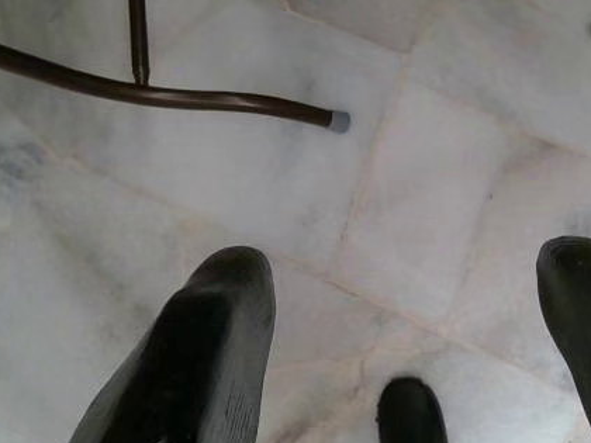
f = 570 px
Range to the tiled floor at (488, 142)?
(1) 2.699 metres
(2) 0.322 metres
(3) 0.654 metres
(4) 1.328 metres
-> 3
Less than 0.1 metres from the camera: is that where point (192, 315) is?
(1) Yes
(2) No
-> 1
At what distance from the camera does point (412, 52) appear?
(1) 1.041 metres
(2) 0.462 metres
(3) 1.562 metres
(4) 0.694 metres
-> 4
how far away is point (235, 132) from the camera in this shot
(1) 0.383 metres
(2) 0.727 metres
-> 2
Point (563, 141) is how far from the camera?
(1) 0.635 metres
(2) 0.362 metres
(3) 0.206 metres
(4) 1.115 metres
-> 1
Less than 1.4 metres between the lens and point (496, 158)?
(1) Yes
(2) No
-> 1
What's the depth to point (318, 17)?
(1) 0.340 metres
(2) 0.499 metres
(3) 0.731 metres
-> 3
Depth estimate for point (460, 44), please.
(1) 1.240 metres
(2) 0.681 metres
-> 2
